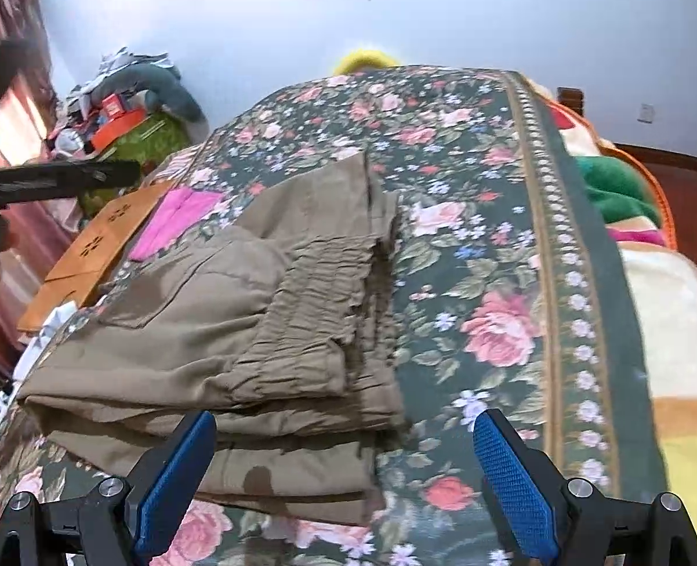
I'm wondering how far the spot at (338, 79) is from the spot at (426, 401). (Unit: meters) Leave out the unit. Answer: 0.791
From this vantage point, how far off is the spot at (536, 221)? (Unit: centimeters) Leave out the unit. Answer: 27.4
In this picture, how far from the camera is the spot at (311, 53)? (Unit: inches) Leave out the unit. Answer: 51.8
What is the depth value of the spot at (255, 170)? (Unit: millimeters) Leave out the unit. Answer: 677
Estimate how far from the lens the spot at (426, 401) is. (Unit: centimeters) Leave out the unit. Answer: 18.7
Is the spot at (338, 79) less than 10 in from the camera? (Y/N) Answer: N
